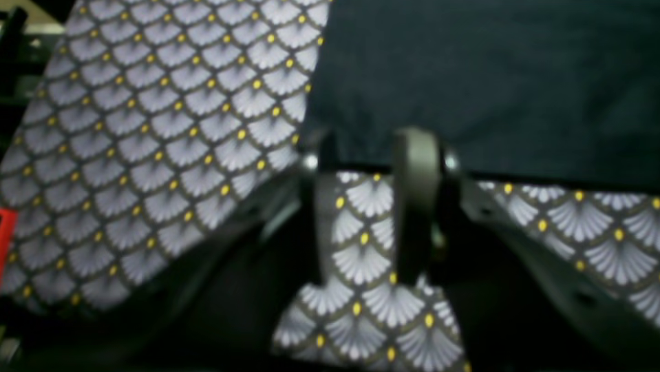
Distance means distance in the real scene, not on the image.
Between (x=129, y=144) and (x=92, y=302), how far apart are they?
0.354 ft

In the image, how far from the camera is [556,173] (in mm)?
202

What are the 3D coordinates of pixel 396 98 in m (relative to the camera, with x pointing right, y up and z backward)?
(0.045, 0.058, -0.244)

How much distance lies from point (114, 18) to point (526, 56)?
0.328 meters

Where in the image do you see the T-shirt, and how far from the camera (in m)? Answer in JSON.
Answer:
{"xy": [540, 49], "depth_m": 0.229}

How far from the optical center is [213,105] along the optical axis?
279 mm

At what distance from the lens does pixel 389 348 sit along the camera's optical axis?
0.198m

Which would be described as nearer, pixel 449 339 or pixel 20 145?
pixel 449 339

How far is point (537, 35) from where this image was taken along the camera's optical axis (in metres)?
0.233

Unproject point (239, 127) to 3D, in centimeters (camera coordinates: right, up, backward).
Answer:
(-6.2, 4.1, -26.8)

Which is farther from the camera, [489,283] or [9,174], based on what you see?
[9,174]

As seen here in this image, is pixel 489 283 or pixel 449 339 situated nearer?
pixel 489 283

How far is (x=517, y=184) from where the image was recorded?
20.8cm

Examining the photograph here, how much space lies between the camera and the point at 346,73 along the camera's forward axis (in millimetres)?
260

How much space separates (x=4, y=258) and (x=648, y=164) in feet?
1.358

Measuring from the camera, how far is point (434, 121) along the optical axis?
0.232m

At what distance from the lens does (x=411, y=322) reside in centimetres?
19.9
